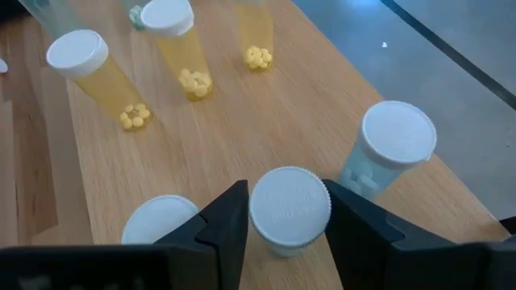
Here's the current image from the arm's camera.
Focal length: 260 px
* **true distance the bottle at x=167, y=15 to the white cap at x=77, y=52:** 0.046 meters
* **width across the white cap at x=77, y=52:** 0.026 meters
